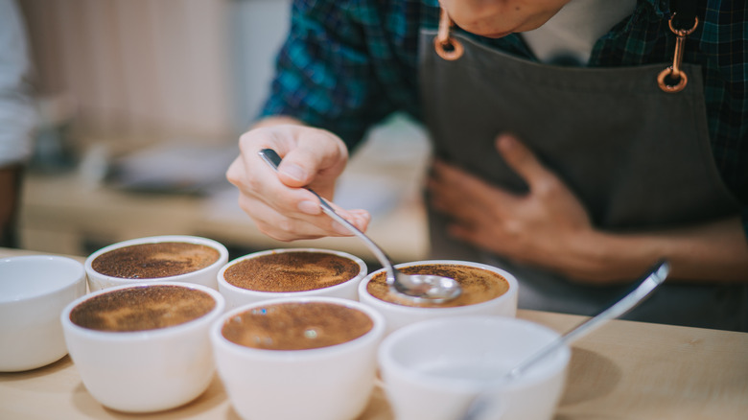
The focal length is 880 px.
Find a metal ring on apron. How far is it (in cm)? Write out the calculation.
Location: (676, 60)
Edge pixels: (669, 92), (694, 17)
Size in pixels = √((694 − 669)² + (92 − 17)²) = 79 px
Actual size ≈ 6.0 cm
Distance = focal length × actual size ÷ size in pixels = 880 × 6.0 ÷ 79 = 66.8 cm
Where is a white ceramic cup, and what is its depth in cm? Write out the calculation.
Location: (145, 357)
Edge pixels: (74, 362), (212, 353)
Size in pixels = √((212 − 74)² + (362 − 353)²) = 138 px
Actual size ≈ 7.9 cm
Distance = focal length × actual size ÷ size in pixels = 880 × 7.9 ÷ 138 = 50.4 cm
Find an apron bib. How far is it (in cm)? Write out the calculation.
Location: (592, 156)
Edge pixels: (419, 50), (747, 286)
Size in pixels = √((747 − 419)² + (286 − 50)²) = 404 px
Actual size ≈ 36.1 cm
Distance = focal length × actual size ÷ size in pixels = 880 × 36.1 ÷ 404 = 78.6 cm
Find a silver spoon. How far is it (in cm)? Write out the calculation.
Location: (395, 277)
Edge pixels: (259, 152), (447, 300)
Size in pixels = √((447 − 259)² + (300 − 152)²) = 239 px
Actual size ≈ 15.4 cm
Distance = focal length × actual size ÷ size in pixels = 880 × 15.4 ÷ 239 = 56.7 cm
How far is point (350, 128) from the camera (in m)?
0.873
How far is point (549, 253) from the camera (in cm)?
85.1
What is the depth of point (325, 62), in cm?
83.1
